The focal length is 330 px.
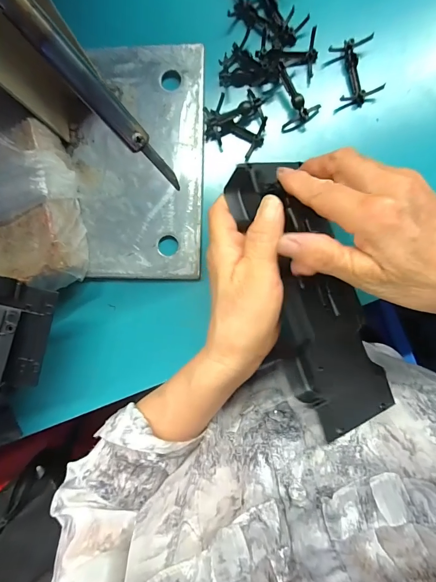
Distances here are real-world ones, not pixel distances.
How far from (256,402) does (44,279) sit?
0.679ft

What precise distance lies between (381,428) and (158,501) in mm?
165

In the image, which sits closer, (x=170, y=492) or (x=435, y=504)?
(x=435, y=504)

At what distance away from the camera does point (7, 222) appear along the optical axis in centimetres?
24.0

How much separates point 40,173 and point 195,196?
11.8 cm

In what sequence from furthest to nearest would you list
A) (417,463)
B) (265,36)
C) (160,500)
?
1. (265,36)
2. (160,500)
3. (417,463)

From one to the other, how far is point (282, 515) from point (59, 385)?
0.706 ft

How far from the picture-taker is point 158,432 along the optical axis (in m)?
0.258

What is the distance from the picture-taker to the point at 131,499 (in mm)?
262

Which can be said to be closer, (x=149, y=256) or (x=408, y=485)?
(x=408, y=485)

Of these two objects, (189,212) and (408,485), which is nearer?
(408,485)

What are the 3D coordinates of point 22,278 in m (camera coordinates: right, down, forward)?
(-0.142, -0.009, 0.241)

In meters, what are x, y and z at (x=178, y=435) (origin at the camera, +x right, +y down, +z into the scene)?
(-0.031, 0.113, 0.260)

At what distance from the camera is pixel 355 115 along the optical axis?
0.760m

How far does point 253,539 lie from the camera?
18.5 centimetres

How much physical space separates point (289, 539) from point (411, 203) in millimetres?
203

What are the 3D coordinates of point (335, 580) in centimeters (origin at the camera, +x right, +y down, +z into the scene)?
(6.0, 14.7, 16.9)

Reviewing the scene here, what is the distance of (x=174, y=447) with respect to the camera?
0.251 metres

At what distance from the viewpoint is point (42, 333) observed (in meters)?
0.245

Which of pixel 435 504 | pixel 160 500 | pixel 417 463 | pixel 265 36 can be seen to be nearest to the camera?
pixel 435 504

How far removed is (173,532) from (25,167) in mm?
264

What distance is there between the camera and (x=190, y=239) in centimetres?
28.9

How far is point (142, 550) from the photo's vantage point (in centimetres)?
21.2
